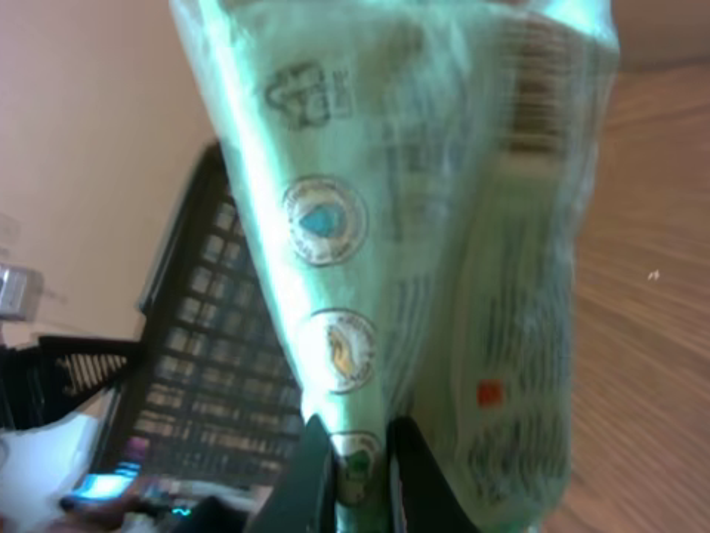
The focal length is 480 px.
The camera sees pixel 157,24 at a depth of 33.6 inches.
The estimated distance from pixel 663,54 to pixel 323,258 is 13.2 inches.
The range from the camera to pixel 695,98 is 10.8 inches.
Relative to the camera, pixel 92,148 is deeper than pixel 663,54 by 23.4 inches.
